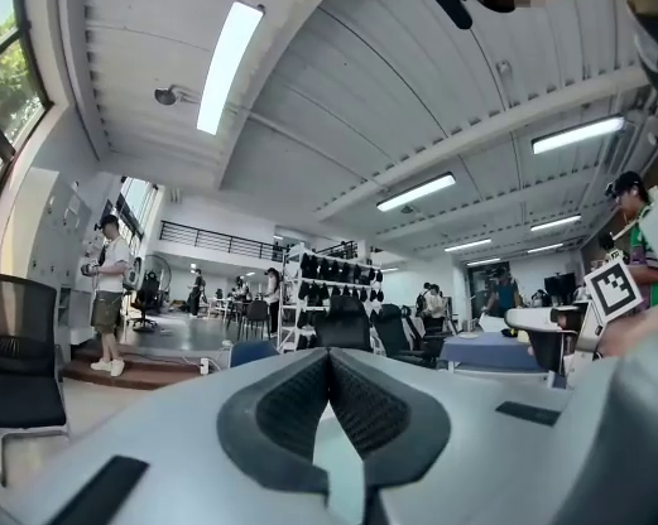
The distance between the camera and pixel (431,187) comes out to 213 cm.
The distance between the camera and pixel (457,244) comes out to 430 cm.
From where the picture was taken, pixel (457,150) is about 172 cm away.
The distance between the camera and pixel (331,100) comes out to 146 cm.
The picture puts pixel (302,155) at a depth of 224 cm.
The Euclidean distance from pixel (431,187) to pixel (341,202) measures 150 cm.
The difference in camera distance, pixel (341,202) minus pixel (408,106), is 173 cm.
